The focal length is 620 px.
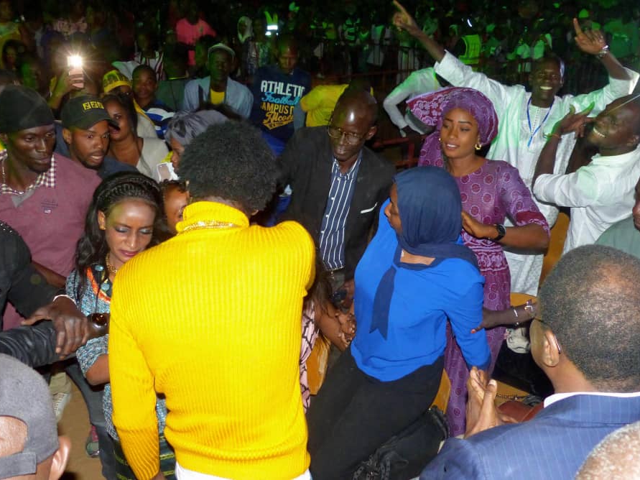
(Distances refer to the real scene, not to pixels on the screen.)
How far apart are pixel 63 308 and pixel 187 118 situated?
64.9 inches

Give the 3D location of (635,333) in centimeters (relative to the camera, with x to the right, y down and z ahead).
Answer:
(80, 24, 157)

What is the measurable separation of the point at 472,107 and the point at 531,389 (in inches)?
81.5

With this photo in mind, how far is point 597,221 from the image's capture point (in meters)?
3.67

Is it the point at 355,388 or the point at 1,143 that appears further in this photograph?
the point at 1,143

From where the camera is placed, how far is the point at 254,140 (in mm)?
2086

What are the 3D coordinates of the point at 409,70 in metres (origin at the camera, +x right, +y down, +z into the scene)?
(1.49, -2.82, 10.26)

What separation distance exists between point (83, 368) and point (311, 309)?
1.02 meters

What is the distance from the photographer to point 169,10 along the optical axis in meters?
10.6

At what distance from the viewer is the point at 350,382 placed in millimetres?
3020

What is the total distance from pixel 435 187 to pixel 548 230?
1.00 m

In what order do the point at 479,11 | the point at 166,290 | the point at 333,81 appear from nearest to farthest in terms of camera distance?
the point at 166,290 < the point at 333,81 < the point at 479,11

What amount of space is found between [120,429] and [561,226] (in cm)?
360

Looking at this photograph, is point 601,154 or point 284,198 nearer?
point 601,154

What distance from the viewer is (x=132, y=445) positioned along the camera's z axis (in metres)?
2.08

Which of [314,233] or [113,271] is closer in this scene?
[113,271]

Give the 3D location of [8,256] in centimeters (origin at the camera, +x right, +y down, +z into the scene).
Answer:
(-139, 7, 277)

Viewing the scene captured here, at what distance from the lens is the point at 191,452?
2006 millimetres

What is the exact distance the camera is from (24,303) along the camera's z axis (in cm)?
285

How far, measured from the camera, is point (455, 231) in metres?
2.85

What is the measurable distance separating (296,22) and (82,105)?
28.9ft

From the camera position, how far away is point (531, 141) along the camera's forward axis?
457cm

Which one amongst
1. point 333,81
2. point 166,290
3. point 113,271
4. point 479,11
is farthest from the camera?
point 479,11
